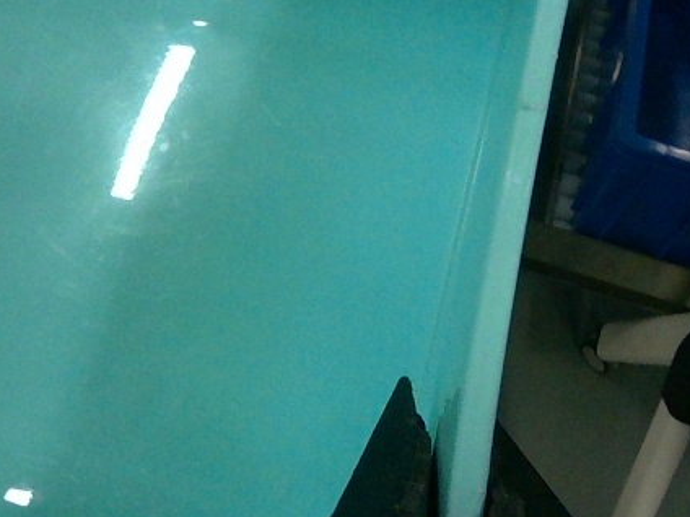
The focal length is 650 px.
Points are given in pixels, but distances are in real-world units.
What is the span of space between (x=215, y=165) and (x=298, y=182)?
2.5 centimetres

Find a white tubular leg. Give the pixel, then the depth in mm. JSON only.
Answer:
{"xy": [646, 485], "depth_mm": 648}

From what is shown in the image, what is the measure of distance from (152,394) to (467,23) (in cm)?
13.8

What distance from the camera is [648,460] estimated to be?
25.19 inches

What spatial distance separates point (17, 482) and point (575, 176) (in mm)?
739

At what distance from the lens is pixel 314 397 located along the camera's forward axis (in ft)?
0.56

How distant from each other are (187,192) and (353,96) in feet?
0.18

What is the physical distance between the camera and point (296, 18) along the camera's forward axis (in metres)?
0.20

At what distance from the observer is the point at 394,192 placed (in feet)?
0.60

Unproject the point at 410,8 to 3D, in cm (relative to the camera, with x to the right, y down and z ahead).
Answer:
(2.0, -7.6, 19.5)

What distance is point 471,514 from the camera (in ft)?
0.23

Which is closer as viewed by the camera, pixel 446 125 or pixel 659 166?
pixel 446 125

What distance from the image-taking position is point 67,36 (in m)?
0.21

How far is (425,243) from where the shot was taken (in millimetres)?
178

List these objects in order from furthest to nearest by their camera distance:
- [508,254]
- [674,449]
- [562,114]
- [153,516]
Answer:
[562,114], [674,449], [153,516], [508,254]

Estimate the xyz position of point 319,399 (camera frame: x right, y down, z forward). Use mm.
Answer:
(-6, 36, 169)

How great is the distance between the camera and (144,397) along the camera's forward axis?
0.17 metres

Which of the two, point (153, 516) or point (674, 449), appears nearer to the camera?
point (153, 516)
